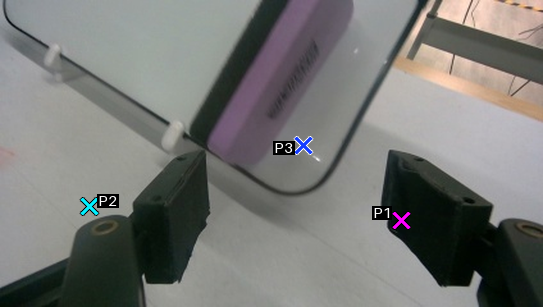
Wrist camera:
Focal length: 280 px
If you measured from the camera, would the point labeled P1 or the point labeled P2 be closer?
The point labeled P1
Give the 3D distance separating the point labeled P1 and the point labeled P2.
19.2 cm
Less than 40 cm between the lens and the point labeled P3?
Yep
